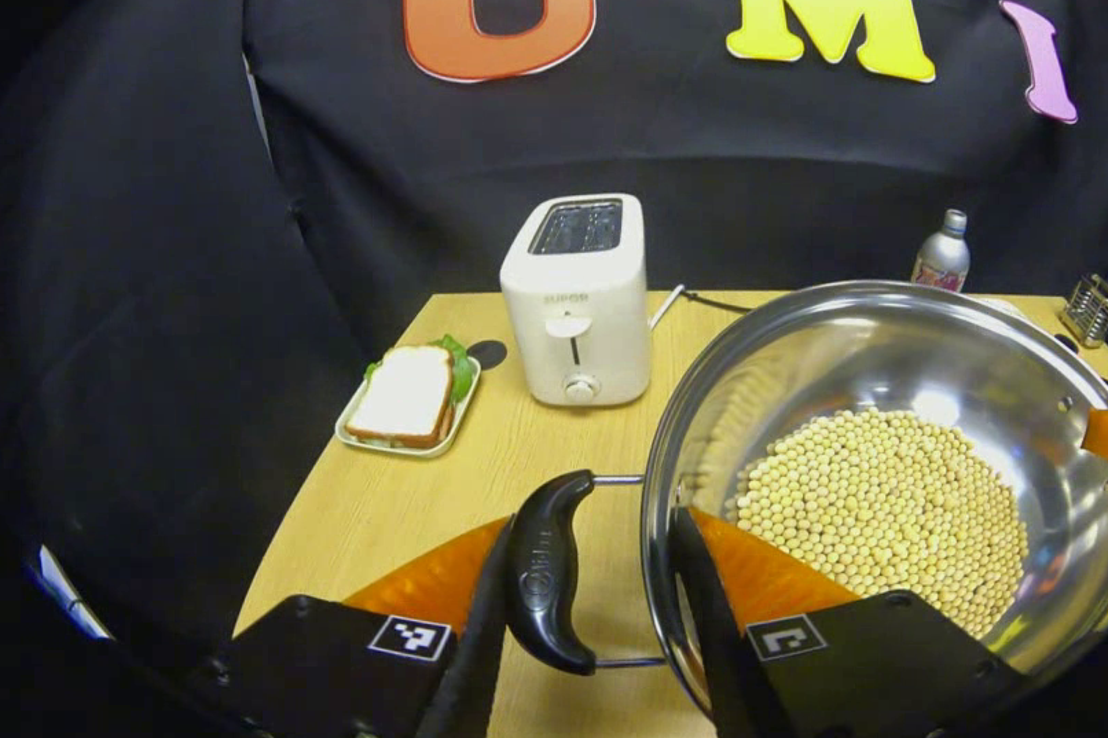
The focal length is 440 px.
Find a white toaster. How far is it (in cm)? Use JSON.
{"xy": [576, 305], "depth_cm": 33.5}
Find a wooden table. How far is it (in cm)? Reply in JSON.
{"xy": [395, 505], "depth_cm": 32.0}
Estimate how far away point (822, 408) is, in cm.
21.2
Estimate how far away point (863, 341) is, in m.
0.20
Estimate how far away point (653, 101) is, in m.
0.51
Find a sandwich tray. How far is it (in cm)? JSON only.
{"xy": [410, 397], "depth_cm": 38.0}
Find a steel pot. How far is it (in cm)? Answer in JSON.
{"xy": [945, 367], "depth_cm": 20.0}
